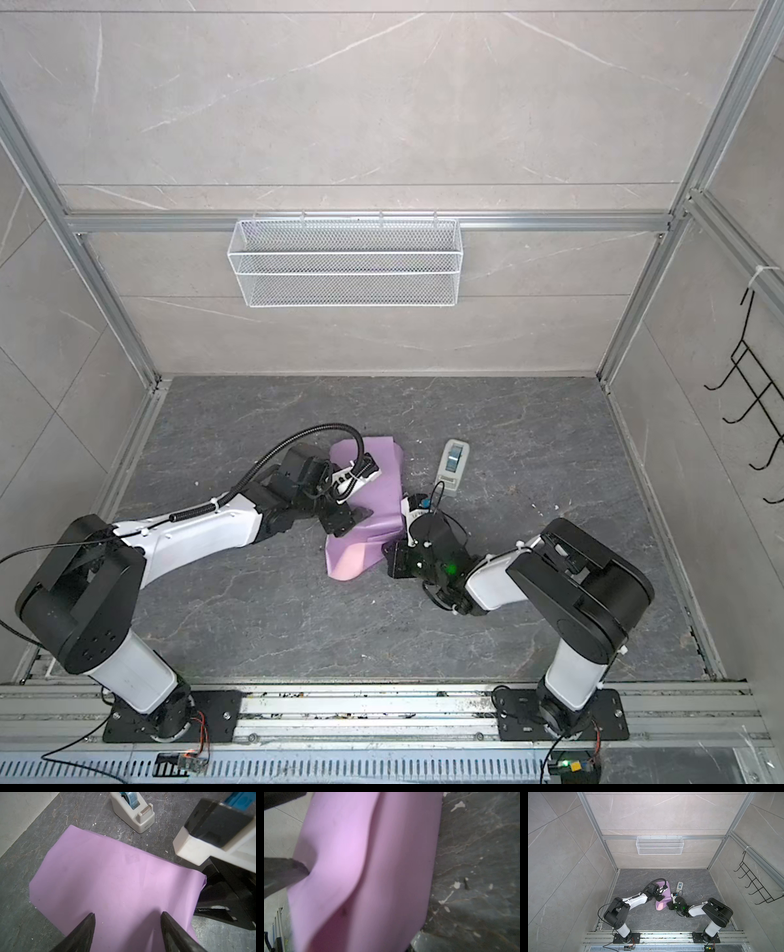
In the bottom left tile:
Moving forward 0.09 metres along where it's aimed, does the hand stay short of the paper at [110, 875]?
no
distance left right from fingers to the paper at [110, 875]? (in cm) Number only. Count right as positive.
-2.1
